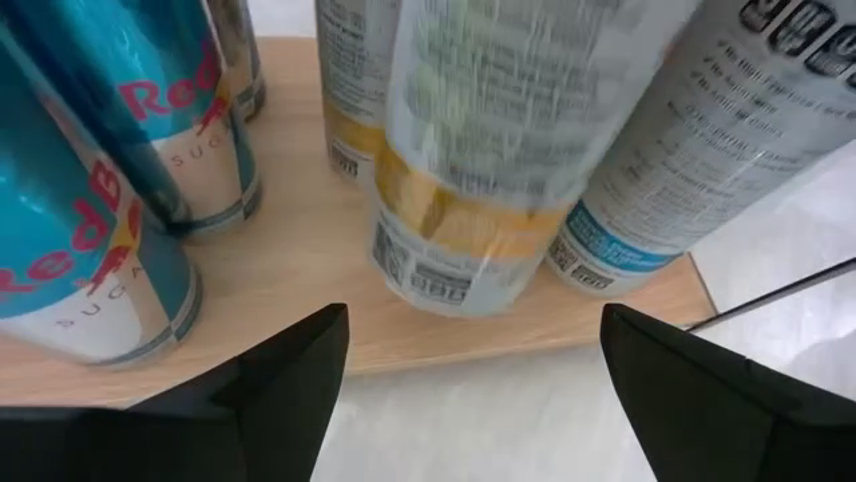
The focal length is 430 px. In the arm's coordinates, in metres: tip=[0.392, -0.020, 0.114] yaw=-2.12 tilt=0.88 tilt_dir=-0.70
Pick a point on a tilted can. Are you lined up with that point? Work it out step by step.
Tilted can: at (460, 188)
Where the gripper would land if lowered straight down: (408, 405)
Offset right in the picture ≈ -0.008 m (as if seen from straight overhead; perspective puts the point's pixel right of the landing spot)
Offset up in the picture ≈ 0.024 m
Picture right, in the arm's axes = (cos(yaw), sin(yaw)) = (cos(-2.12), sin(-2.12)) = (-0.522, -0.853)
Picture up, in the arm's axes = (-sin(yaw), cos(yaw)) = (0.853, -0.522)
Move = offset right × picture right + offset up × picture up = -0.008 × (-0.522, -0.853) + 0.024 × (0.853, -0.522) = (0.025, -0.006) m
Goal = tip + move = (0.392, -0.020) + (0.025, -0.006) = (0.417, -0.026) m
Distance to move = √(0.025² + (-0.006)²) = 0.026 m
Lined up (within 0.02 m)? 0.026 ≥ 0.02, so no
